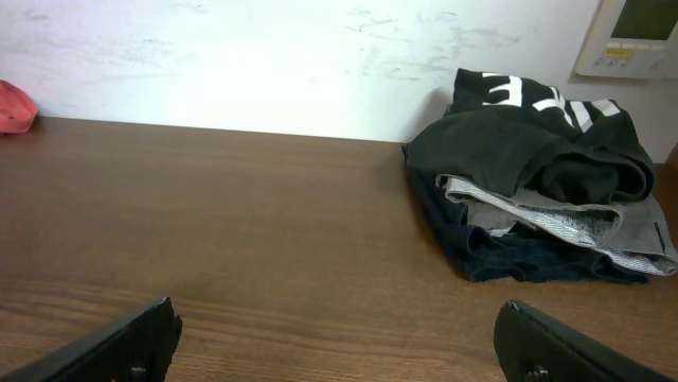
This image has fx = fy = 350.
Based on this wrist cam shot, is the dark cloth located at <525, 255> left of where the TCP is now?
Nope
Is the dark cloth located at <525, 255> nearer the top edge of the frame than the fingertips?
Yep
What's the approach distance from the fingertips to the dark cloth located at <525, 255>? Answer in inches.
8.4 inches
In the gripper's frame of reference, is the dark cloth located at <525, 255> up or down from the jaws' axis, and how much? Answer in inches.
Down: 5.1 inches
